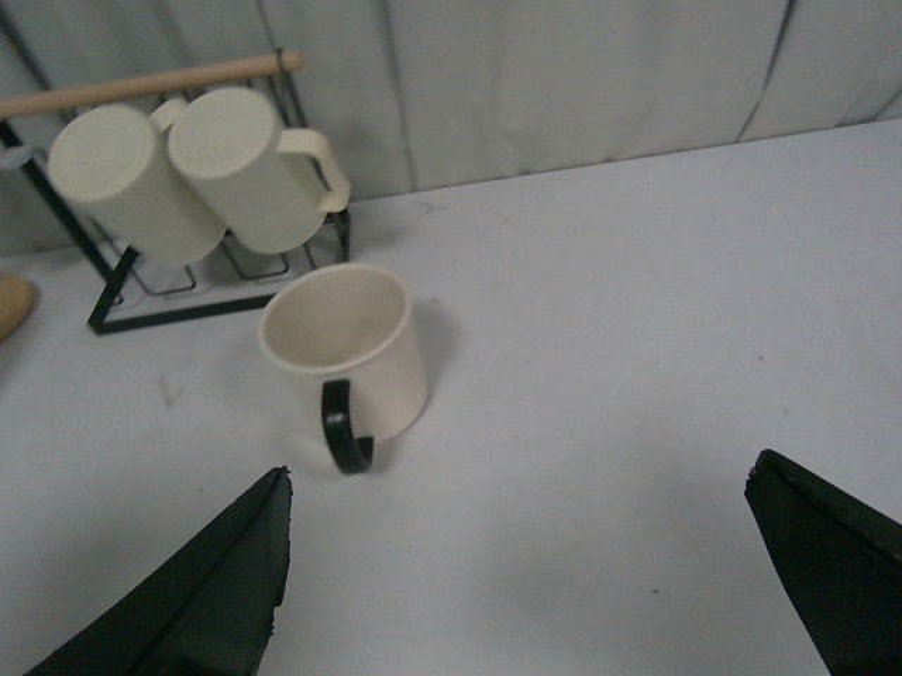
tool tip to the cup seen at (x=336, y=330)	12.6 in
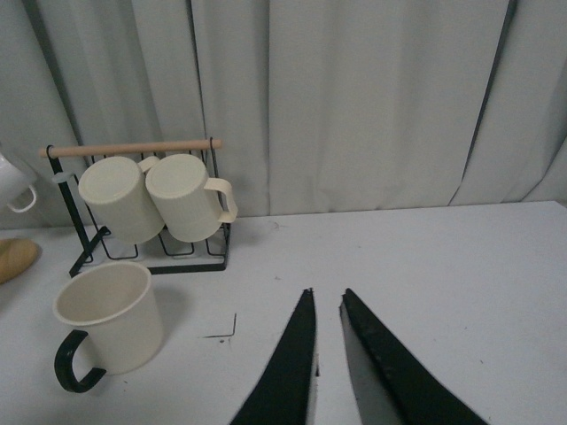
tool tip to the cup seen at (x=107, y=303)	15.3 in
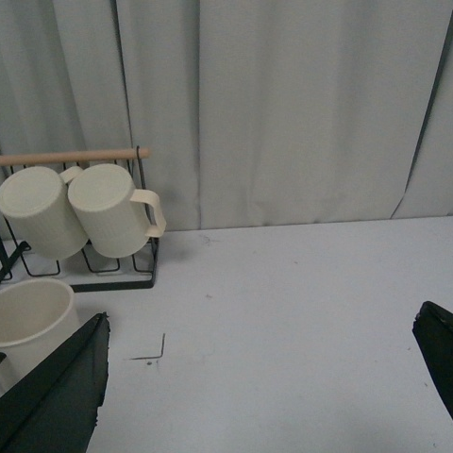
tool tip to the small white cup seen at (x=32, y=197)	15.5 in
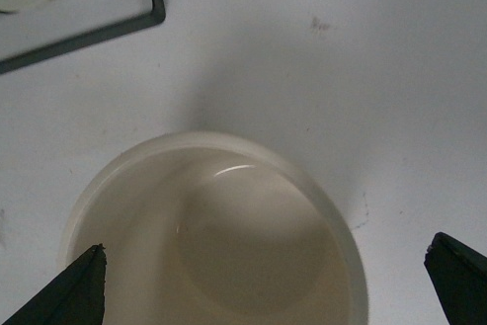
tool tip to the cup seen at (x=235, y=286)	4.1 in
